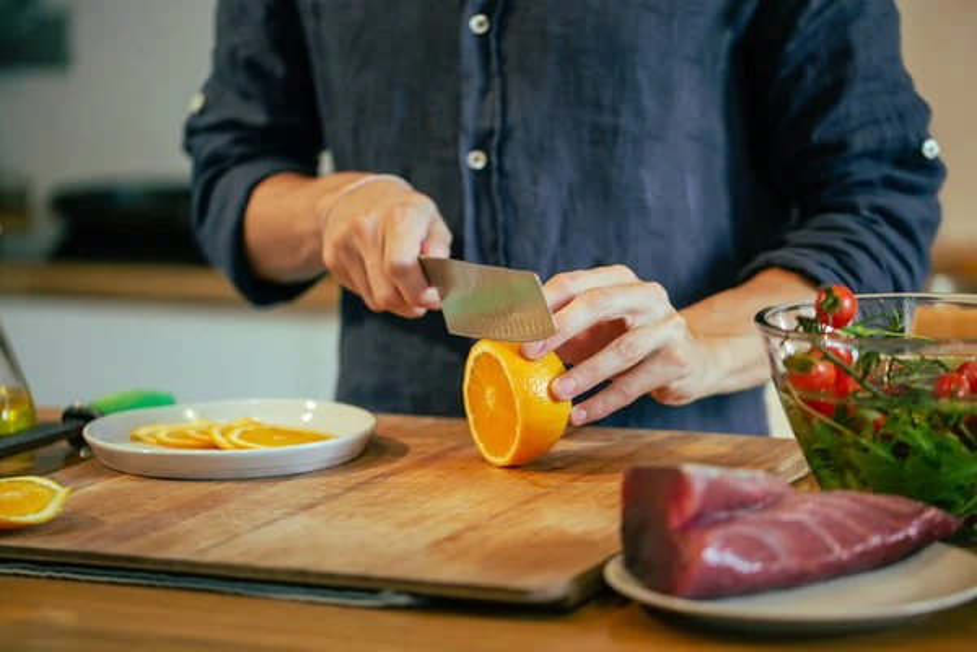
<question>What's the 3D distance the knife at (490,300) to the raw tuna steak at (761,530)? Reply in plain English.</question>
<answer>The knife at (490,300) and the raw tuna steak at (761,530) are 1.1 ft apart.</answer>
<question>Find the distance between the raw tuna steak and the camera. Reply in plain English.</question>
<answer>The depth of the raw tuna steak is 3.4 ft.</answer>
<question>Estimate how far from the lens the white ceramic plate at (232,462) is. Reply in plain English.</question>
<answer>Along the camera's viewing axis, the white ceramic plate at (232,462) is 4.3 ft out.</answer>
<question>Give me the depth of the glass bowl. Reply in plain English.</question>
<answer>The distance between the lens and the glass bowl is 3.7 ft.</answer>
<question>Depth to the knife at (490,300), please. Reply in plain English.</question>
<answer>The knife at (490,300) sits 4.4 ft from the camera.</answer>
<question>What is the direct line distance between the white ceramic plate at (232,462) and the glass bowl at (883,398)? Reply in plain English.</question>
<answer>From the white ceramic plate at (232,462) to the glass bowl at (883,398) it is 1.4 ft.</answer>
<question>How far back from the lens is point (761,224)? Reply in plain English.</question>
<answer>The image puts point (761,224) at a depth of 5.4 ft.</answer>
